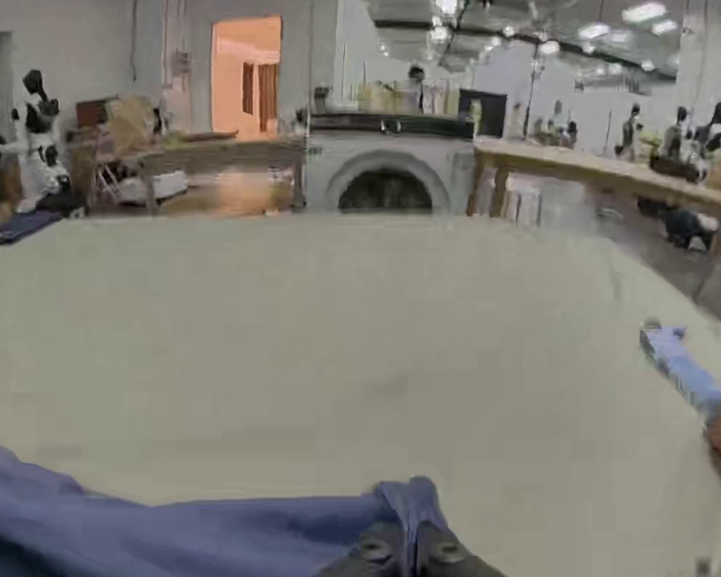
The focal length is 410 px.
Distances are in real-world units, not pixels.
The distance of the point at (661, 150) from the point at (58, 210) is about 6776 millimeters.
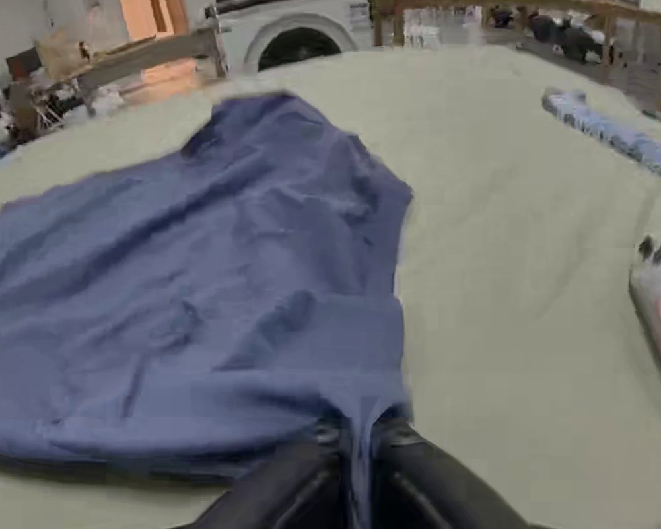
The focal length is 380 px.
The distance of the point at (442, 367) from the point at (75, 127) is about 1287 millimeters.
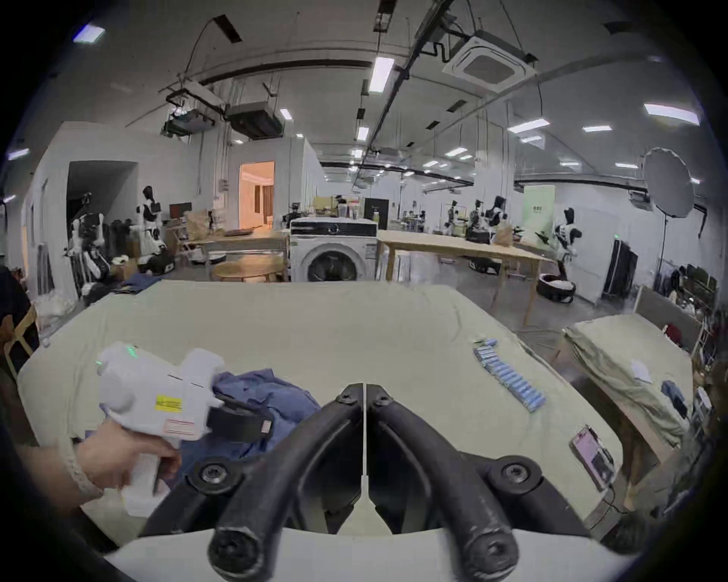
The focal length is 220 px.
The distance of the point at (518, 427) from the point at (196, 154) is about 7360 millimeters.
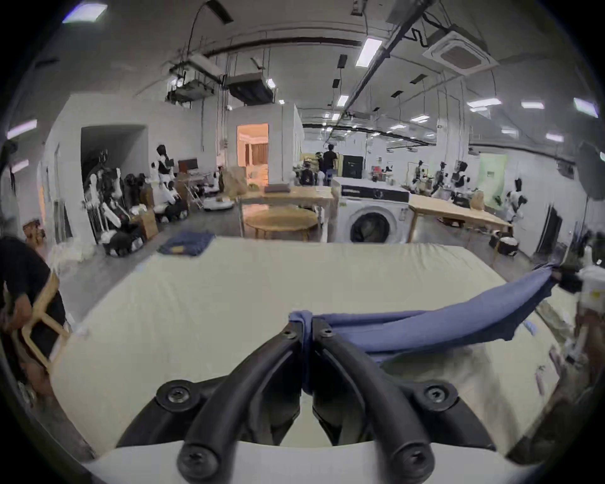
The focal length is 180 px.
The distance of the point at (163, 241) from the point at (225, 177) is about 1727 millimeters.
